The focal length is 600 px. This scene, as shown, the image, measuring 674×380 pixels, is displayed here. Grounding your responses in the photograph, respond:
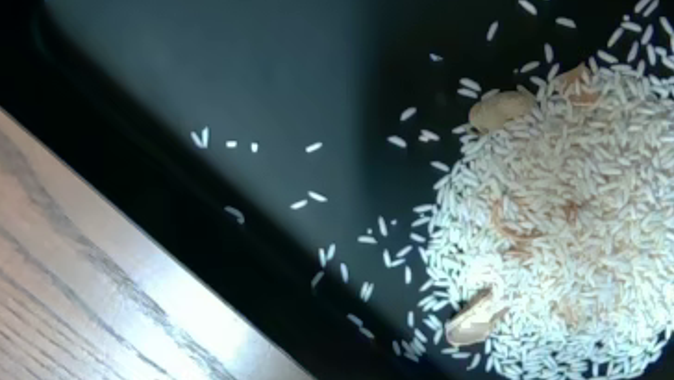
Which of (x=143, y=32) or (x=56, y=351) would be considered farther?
(x=56, y=351)

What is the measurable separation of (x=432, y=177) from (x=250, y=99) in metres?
0.068

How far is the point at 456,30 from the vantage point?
204 mm

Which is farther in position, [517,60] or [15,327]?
[15,327]

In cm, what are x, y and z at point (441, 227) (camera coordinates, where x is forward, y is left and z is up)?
(21.2, -3.7, -1.3)

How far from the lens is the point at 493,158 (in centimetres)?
20.7

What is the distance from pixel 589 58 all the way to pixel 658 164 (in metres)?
0.043

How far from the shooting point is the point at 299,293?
0.215 m

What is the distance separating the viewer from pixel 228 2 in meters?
0.206

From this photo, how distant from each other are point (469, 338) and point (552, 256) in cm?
4.2

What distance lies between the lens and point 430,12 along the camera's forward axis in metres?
0.203

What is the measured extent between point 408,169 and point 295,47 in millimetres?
57

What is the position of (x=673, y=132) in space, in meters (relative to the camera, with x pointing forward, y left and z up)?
(0.203, -0.114, 0.019)

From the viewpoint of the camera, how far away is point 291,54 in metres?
0.208

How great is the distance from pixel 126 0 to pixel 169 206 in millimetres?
71

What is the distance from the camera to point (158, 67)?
0.211 m

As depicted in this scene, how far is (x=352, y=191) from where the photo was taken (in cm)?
21.3

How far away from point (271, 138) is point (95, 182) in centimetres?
6.1

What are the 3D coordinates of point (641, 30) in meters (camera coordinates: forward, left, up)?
(0.201, -0.101, 0.053)

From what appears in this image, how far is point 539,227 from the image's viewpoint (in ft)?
0.683

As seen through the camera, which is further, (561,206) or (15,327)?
(15,327)
